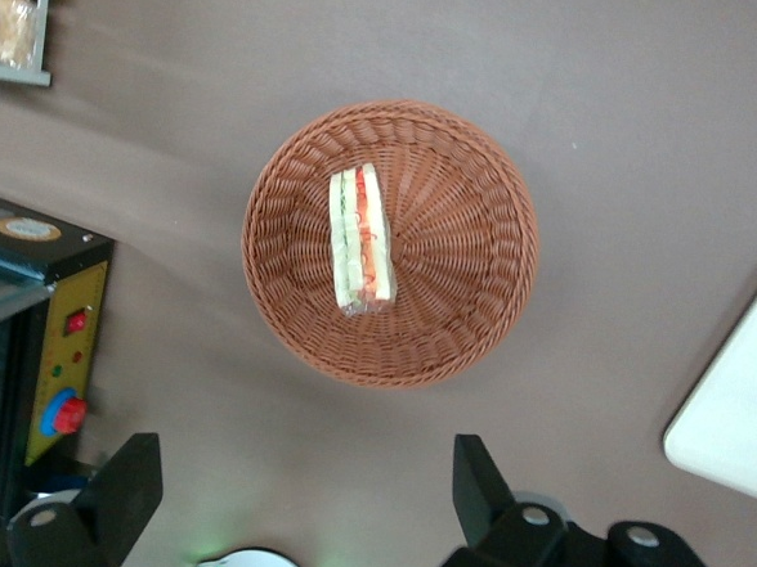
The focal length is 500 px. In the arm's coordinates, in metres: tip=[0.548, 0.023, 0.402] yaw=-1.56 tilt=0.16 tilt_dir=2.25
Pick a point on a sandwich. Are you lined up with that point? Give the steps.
Sandwich: pixel (359, 237)
Spot straight below the gripper: (372, 255)
Offset right in the image ≈ -0.013 m
Offset up in the image ≈ 0.013 m
Image right, in the arm's axes = (cos(yaw), sin(yaw)) = (cos(-1.56), sin(-1.56)) = (0.011, -1.000)
Image up, in the arm's axes = (-sin(yaw), cos(yaw)) = (1.000, 0.011)
Move = offset right · image right + offset up · image up = -0.013 · (0.011, -1.000) + 0.013 · (1.000, 0.011) = (0.013, 0.013) m
Target = tip + move = (0.548, 0.023) + (0.013, 0.013) = (0.561, 0.036) m
Distance to move = √(0.013² + 0.013²) = 0.018 m
Lined up (within 0.02 m)? 0.018 < 0.02, so yes
